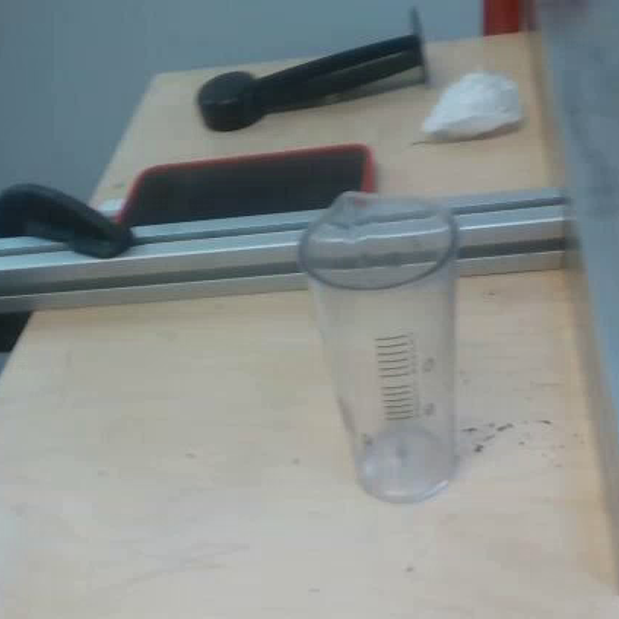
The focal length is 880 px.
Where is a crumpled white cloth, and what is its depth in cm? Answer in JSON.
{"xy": [476, 105], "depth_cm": 51.5}
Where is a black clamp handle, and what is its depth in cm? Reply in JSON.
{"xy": [59, 219], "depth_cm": 46.3}
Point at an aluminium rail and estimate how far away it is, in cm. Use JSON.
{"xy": [168, 263], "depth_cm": 45.4}
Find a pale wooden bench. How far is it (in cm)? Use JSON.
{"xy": [183, 483], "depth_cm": 37.4}
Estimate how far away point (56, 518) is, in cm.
37.2
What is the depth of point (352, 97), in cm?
59.1
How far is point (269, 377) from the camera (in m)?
0.411
